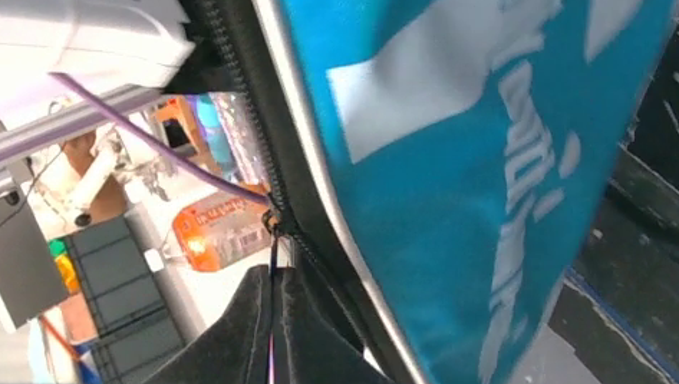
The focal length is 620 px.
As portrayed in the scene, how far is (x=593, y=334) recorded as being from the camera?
0.377 m

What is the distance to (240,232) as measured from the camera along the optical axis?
2.771 feet

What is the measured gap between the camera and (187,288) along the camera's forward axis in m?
2.553

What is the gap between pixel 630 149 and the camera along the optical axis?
29.6 cm

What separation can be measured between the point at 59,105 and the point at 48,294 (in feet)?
1.354

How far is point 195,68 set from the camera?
43.8 centimetres

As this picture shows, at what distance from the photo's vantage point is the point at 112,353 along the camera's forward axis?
241.2cm

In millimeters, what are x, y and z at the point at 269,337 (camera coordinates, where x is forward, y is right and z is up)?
(98, -11, -23)

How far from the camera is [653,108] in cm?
27.6

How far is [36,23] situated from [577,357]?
38.3cm

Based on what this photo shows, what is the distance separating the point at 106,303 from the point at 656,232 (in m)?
2.481

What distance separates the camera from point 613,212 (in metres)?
0.328

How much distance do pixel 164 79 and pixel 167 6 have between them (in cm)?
5.2

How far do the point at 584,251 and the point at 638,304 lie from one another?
0.038 m

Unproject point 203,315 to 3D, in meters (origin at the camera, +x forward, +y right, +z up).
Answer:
(2.520, -0.566, -0.513)

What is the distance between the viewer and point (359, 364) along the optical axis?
8.4 cm

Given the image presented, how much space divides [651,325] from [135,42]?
1.125 ft

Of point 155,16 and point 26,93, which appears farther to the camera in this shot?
point 26,93

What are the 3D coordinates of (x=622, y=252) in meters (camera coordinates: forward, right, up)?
(0.333, 0.145, -0.032)
